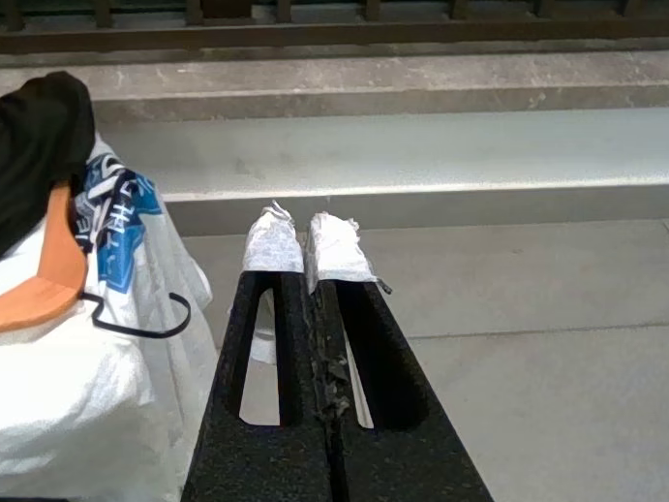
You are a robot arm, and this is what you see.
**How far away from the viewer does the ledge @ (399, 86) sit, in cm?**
87.6 centimeters

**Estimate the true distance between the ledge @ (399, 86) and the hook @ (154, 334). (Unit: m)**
0.544 meters

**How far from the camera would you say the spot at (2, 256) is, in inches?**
20.0 inches

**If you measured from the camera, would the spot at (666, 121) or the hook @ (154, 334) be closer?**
The hook @ (154, 334)

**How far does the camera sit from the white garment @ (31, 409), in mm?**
412 millimeters

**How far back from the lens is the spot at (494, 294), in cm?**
96.2 centimeters

